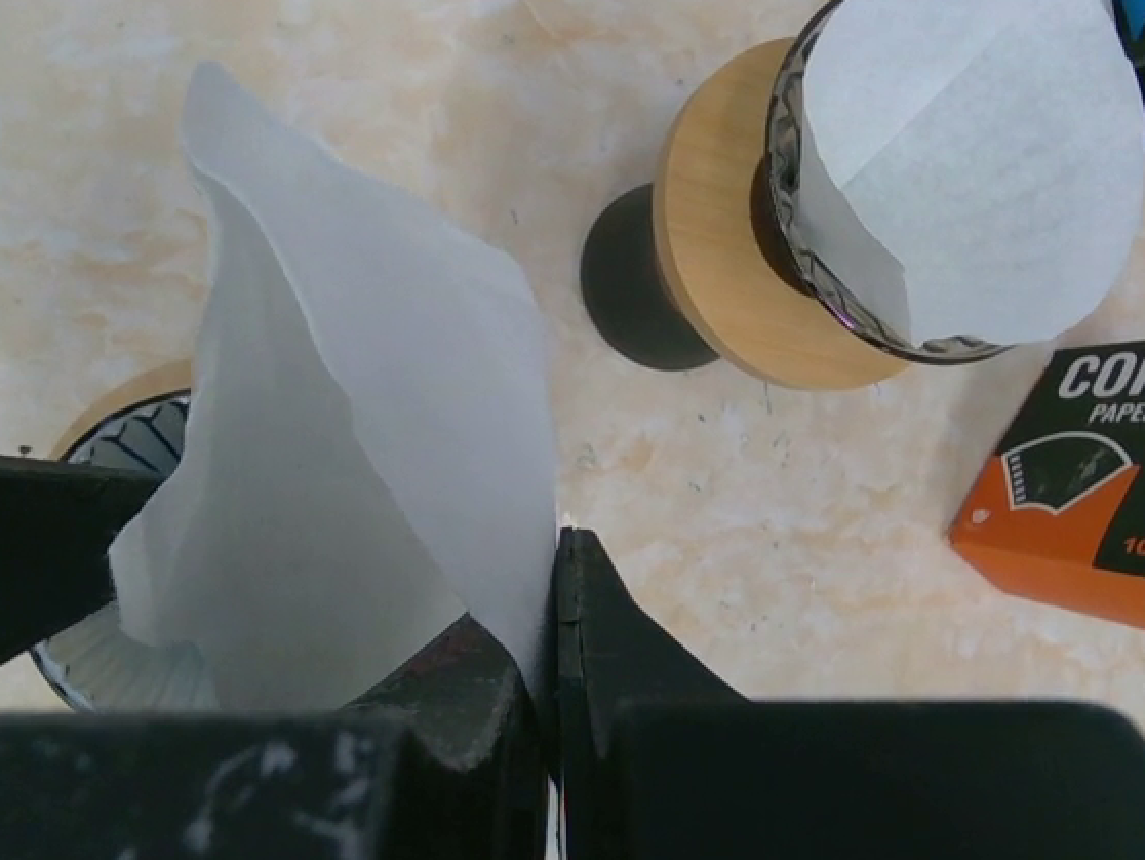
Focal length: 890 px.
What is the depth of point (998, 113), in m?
0.265
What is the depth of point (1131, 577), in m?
0.377
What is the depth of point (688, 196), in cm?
28.4
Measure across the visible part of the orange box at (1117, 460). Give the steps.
Physical size ≈ 14.2 cm
Opposite edges: (1094, 615), (1136, 343)
Size in pixels = √((1136 - 1094)² + (615 - 343)²) = 275 px
